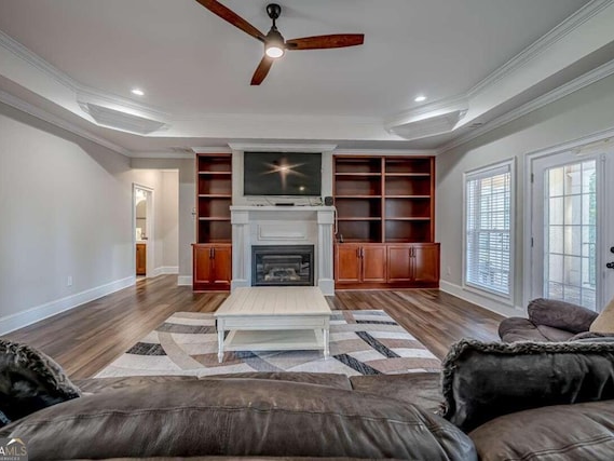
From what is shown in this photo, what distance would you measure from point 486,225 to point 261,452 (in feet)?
15.5

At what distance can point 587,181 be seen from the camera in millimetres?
2928

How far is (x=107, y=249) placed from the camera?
16.6 feet

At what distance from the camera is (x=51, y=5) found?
2.31 meters

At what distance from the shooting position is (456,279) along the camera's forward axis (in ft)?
16.6

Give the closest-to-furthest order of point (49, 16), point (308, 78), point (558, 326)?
point (558, 326), point (49, 16), point (308, 78)

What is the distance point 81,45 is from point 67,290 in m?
3.13

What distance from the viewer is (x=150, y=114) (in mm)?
4360

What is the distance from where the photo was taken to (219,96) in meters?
3.93

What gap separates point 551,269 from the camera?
10.9 ft

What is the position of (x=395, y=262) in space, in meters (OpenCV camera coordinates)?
(1.59, 0.58, 5.46)

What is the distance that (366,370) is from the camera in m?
2.40

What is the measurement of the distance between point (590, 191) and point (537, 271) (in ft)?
3.39

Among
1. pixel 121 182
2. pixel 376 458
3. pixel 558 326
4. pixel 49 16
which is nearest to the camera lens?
pixel 376 458

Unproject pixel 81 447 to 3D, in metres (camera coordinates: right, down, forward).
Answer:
(-0.36, 0.34, 0.48)

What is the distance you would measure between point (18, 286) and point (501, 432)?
462 centimetres

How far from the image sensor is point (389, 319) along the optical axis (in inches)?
146

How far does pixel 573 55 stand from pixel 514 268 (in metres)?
2.34

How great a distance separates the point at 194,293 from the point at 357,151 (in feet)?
12.6

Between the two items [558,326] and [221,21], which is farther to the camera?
[221,21]

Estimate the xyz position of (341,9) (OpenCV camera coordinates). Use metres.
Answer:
(0.27, -1.74, 2.38)

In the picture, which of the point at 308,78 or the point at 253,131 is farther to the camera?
the point at 253,131

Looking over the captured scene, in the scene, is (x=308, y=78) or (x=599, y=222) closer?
(x=599, y=222)
